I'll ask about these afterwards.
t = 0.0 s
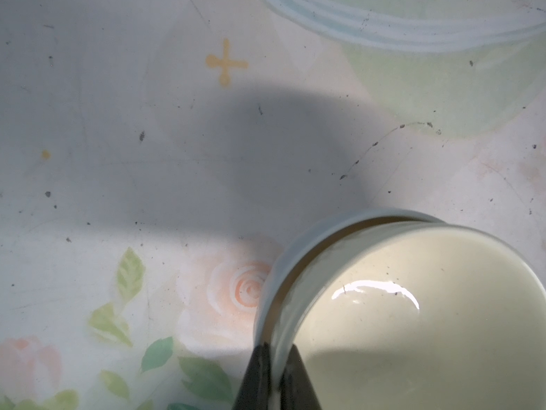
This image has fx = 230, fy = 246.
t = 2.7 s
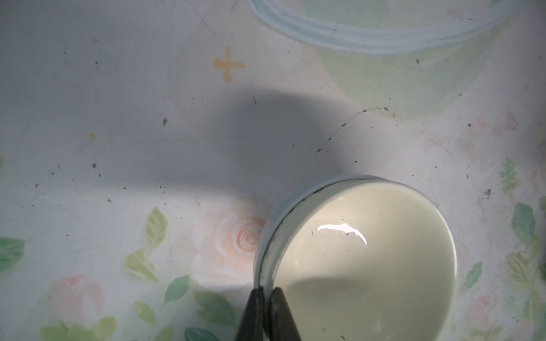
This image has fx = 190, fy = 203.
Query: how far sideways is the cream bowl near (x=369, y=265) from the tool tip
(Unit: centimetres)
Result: I'd say 7.3 cm to the right.
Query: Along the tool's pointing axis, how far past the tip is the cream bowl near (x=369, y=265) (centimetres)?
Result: Estimated 3.5 cm.
